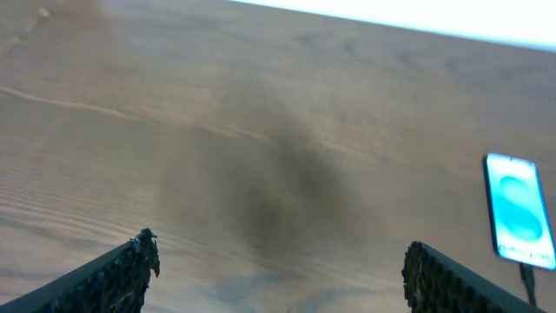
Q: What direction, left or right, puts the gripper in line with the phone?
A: Right
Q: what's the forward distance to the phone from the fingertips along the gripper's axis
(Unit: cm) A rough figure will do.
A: 23cm
